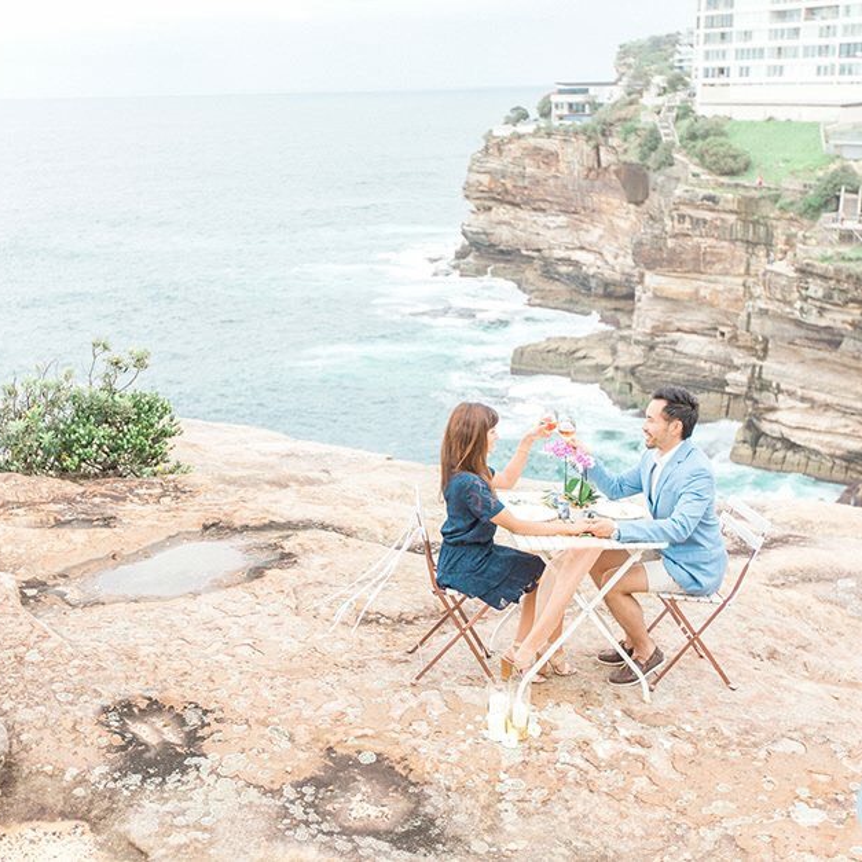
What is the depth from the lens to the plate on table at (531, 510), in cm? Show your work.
Opposite edges: (506, 507), (557, 514)
Real size parallel to the image plane ≈ 35.9 cm
Size in pixels = sqrt((557 - 506)^2 + (514 - 507)^2) = 51 px
Focal length ≈ 1120 px
Distance from the camera = focal length * real size / size in pixels = 1120 * 35.9 / 51 = 788.4 cm
